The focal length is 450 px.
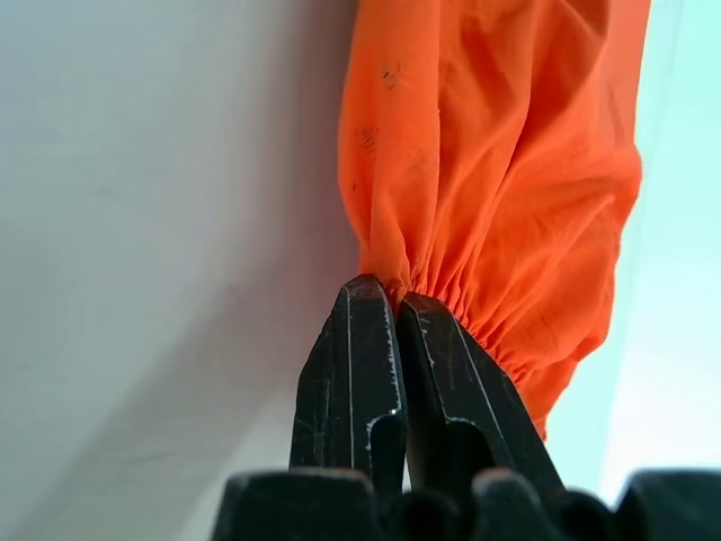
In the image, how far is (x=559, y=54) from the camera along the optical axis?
133mm

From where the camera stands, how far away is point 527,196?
0.14 m

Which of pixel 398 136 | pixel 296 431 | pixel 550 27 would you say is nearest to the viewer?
pixel 296 431

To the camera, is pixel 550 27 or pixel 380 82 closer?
pixel 380 82

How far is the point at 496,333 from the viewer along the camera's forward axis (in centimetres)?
13.7

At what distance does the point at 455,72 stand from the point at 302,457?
9.9 centimetres

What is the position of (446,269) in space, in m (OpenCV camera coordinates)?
(0.023, 0.000, 0.111)

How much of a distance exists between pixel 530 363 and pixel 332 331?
99 millimetres

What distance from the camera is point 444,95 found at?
11.0 cm

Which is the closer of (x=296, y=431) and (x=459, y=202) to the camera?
(x=296, y=431)

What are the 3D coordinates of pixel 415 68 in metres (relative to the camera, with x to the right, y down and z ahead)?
(0.012, -0.041, 0.091)

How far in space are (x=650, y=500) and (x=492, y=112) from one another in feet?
0.31

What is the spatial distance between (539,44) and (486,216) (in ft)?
0.19

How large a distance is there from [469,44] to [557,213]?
6.0 centimetres

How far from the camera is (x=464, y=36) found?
0.381ft

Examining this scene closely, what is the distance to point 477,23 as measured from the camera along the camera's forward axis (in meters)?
0.12

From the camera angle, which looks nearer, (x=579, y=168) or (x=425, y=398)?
(x=425, y=398)

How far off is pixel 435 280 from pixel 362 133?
0.127ft

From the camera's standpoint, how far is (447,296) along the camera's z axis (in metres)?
0.12

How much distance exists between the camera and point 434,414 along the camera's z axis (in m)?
0.06

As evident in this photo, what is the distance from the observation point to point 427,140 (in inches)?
3.63

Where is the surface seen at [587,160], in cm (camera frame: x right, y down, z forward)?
(7.7, -3.6, 14.6)

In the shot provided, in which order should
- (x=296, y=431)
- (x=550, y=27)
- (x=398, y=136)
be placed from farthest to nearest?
(x=550, y=27)
(x=398, y=136)
(x=296, y=431)
